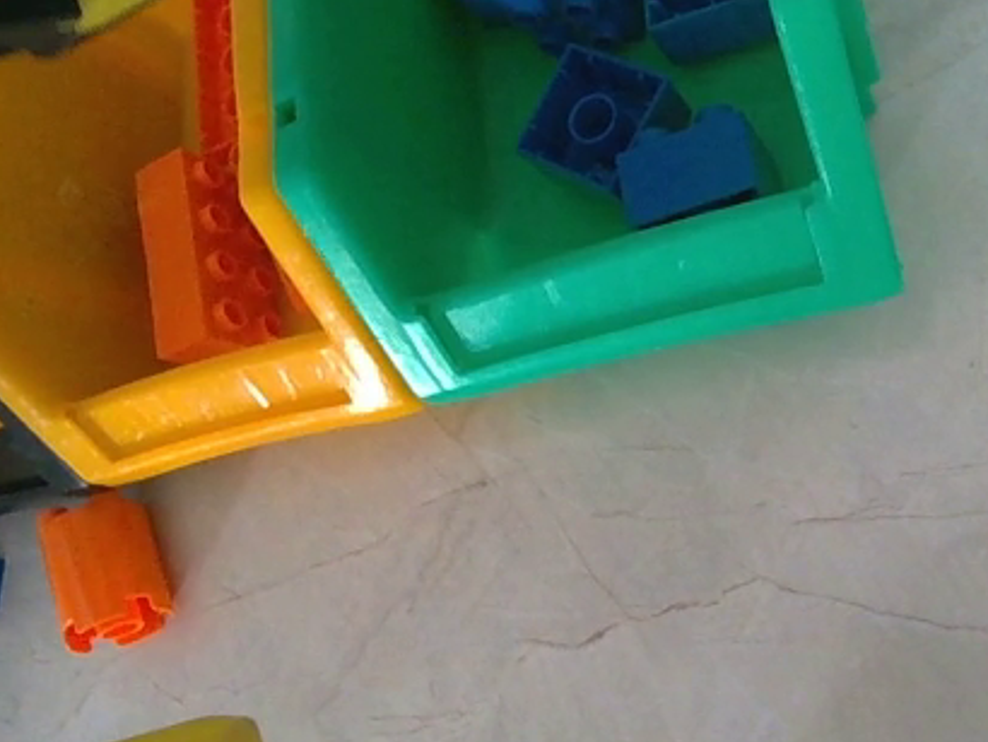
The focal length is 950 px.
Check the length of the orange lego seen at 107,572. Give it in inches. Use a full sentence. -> The real-world length of the orange lego seen at 107,572 comes to approximately 1.8 in.
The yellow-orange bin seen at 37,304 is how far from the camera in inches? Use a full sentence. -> The camera's distance to the yellow-orange bin seen at 37,304 comes out to 10.6 in.
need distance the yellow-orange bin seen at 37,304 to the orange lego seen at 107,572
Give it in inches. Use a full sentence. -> A string stretched from the yellow-orange bin seen at 37,304 to the orange lego seen at 107,572 would measure 3.3 in.
